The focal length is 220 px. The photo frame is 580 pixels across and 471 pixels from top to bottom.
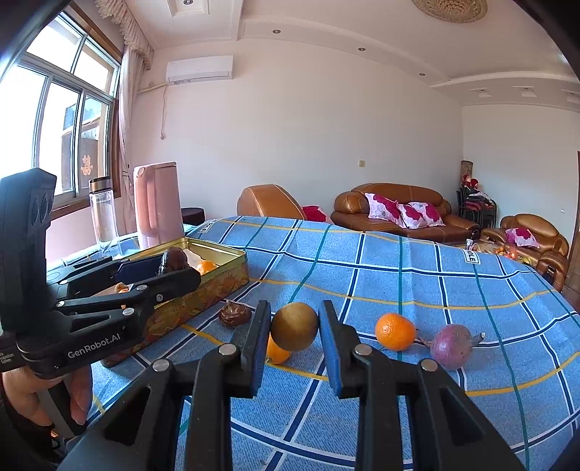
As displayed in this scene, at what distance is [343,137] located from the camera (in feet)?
8.39

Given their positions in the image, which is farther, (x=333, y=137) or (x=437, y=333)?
(x=333, y=137)

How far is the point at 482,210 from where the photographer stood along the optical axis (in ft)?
8.38

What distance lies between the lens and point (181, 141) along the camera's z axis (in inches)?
82.46

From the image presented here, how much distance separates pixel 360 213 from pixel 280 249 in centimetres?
219.9

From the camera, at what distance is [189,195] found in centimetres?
233.7

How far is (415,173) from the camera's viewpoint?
2.96 metres

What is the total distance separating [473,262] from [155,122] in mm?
2908

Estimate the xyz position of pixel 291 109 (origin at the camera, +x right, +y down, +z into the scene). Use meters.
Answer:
(-0.013, -1.669, 2.290)

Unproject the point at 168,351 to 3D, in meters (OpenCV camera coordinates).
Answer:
(-0.141, 0.115, 0.204)

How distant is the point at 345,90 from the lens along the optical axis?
7.655ft

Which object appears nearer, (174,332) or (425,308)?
(174,332)

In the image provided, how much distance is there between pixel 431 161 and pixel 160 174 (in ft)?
12.64

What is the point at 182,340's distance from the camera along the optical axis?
0.23 meters

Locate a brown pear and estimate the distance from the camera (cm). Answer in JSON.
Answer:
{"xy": [294, 326], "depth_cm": 11.0}

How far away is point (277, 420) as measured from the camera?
0.14m

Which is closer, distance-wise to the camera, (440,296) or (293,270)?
(440,296)

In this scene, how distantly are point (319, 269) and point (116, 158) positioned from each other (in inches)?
94.08
